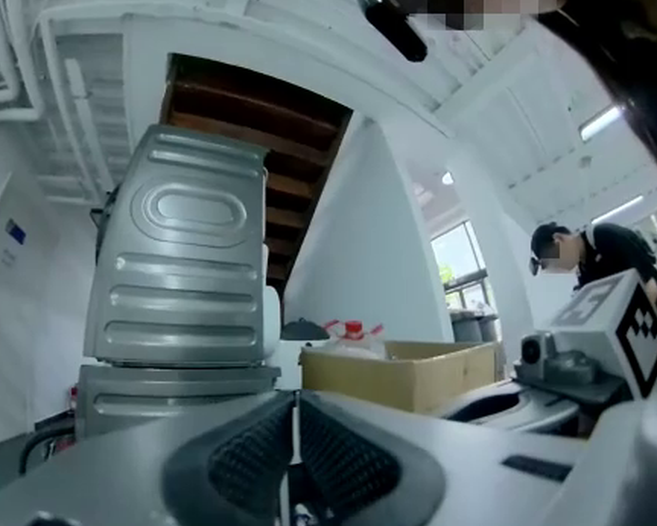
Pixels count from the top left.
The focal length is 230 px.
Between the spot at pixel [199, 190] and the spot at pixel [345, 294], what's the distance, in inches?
47

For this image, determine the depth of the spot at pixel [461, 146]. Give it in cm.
180

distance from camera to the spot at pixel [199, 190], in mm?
640

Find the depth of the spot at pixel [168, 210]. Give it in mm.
560

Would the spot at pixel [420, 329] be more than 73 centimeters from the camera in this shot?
Yep.

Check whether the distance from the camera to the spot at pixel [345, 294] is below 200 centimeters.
Yep.

